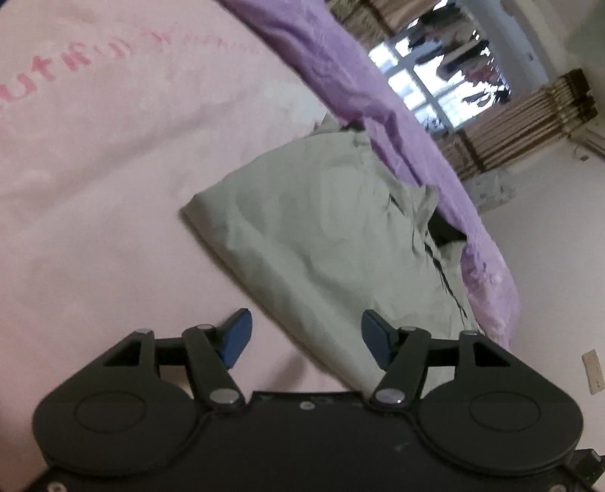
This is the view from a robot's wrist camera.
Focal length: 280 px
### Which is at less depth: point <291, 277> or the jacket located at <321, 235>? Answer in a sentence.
In this photo, of point <291, 277> and the jacket located at <321, 235>, the one closer to the camera is point <291, 277>.

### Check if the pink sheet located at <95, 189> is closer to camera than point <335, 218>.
Yes

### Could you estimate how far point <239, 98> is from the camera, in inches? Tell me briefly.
Point <239, 98> lies at roughly 9.2 inches from the camera.

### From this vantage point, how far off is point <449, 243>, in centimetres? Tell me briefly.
The camera is separated from point <449, 243> by 48.8 centimetres.

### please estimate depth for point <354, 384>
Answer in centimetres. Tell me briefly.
Point <354, 384> lies at roughly 17.3 centimetres from the camera.

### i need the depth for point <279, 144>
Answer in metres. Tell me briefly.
The camera is separated from point <279, 144> by 0.253 metres.

